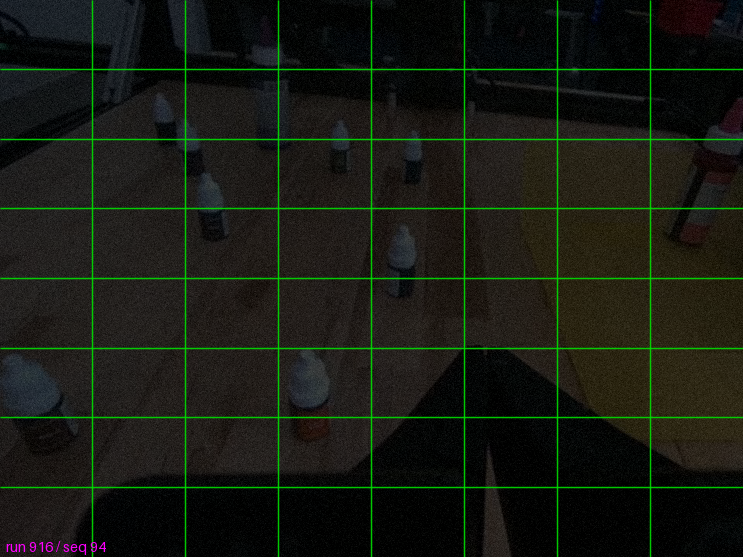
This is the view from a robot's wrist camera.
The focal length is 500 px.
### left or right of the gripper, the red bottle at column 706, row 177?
Right

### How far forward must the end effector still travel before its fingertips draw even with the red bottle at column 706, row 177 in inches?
12.3 inches

